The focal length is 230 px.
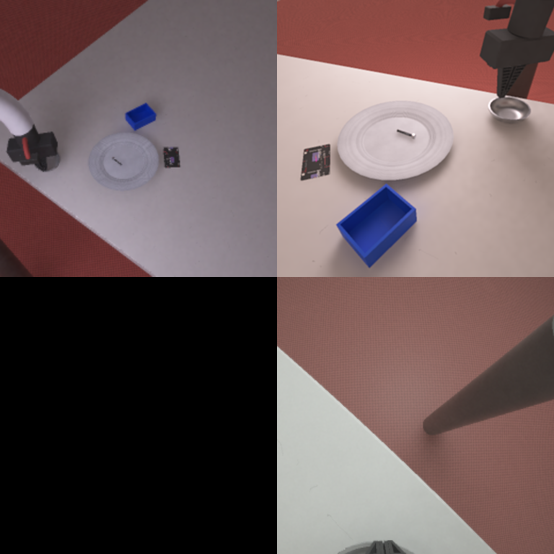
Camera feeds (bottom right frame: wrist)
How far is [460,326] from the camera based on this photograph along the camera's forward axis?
1134 mm

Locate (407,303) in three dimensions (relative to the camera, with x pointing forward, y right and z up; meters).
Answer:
(1.119, -0.019, 0.601)

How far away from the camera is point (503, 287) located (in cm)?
123.2

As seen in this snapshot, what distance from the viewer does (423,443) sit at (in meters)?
1.014

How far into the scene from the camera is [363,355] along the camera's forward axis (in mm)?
1043

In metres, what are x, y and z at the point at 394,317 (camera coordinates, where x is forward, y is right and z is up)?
(1.096, -0.086, 0.508)

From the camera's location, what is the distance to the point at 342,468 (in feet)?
0.550

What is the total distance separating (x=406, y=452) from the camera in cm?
99.8

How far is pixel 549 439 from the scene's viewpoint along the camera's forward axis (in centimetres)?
111.2

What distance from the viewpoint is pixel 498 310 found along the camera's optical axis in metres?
1.191

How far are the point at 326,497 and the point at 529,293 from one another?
165.7 cm

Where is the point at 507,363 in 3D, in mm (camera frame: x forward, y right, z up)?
(298, 129, 75)

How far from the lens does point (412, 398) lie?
3.408 ft
